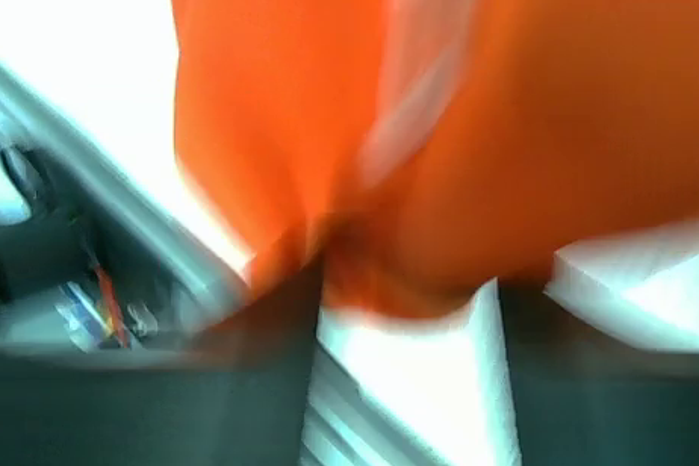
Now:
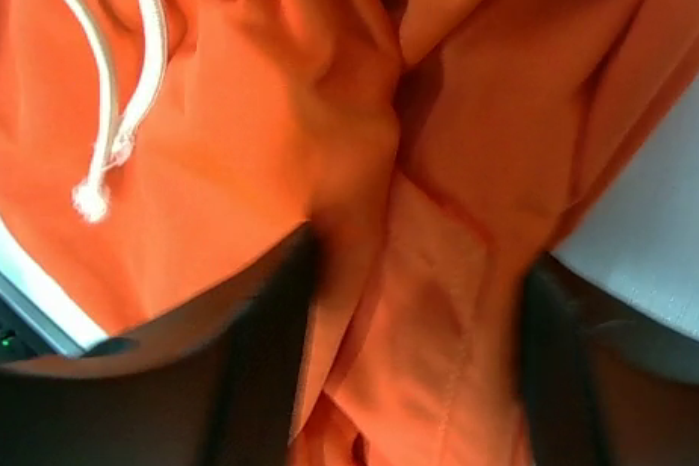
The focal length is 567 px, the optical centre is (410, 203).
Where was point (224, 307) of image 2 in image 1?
on the gripper
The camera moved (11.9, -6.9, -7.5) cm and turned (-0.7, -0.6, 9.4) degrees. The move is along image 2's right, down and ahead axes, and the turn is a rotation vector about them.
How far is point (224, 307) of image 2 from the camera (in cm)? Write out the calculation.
Match in image 1: it moves with the camera, so can't triangulate
Estimated depth ~ 10.1 cm
